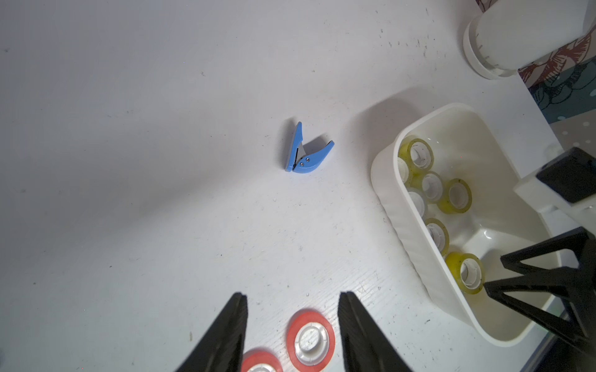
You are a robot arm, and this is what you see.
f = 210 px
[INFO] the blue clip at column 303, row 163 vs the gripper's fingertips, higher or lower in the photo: higher
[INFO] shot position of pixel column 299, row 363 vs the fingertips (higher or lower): lower
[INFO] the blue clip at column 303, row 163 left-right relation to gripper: right
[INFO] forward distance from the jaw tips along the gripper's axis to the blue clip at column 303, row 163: 168 mm
